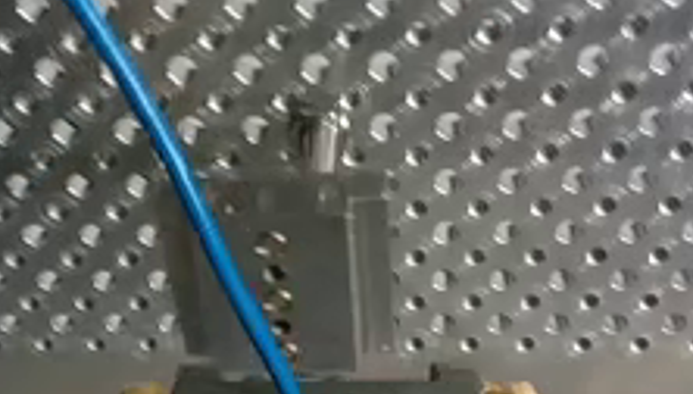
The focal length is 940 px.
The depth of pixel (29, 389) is 359 mm.
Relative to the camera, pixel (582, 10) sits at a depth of 268 mm.
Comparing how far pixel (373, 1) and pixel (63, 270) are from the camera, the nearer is pixel (373, 1).
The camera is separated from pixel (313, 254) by 178 mm.
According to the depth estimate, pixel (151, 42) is 279 mm from the camera.
